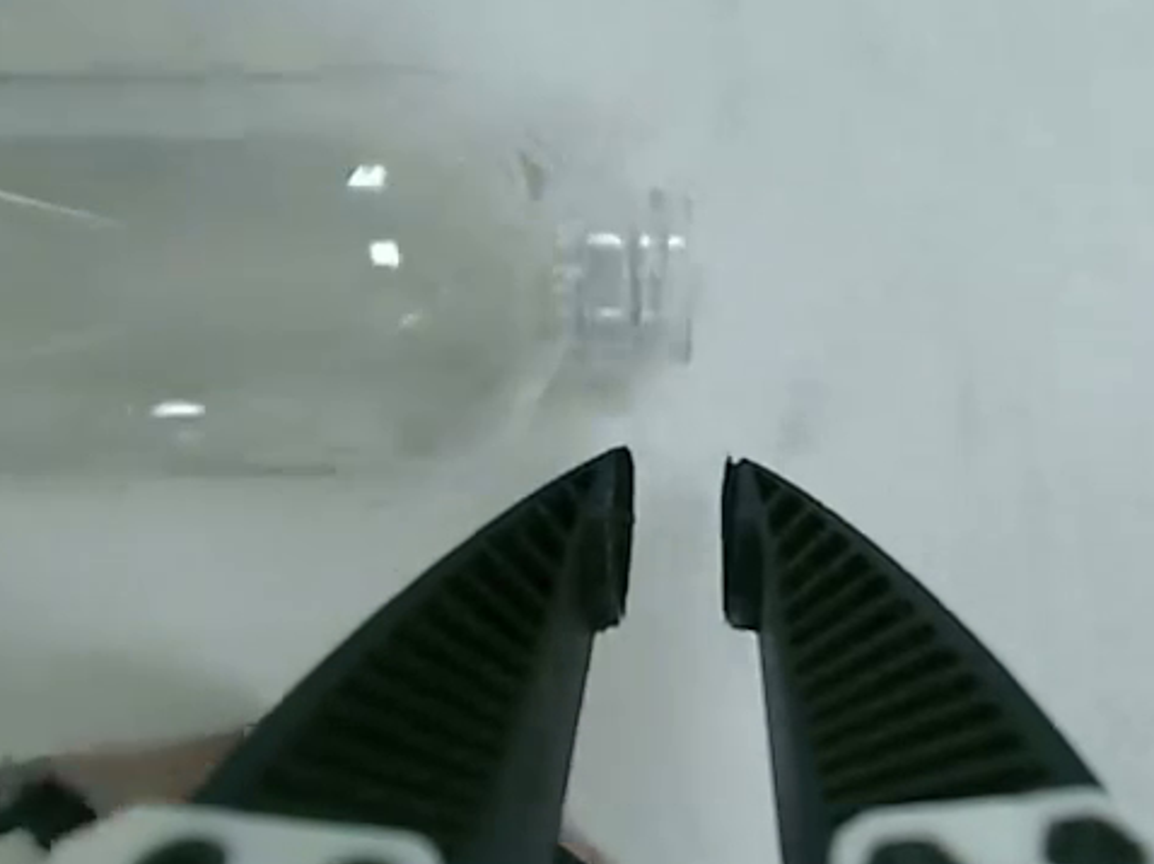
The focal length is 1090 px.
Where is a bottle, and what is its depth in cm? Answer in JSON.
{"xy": [324, 271], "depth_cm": 15.0}
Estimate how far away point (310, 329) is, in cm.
15.3
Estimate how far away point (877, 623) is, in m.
0.105
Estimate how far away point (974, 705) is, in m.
0.094
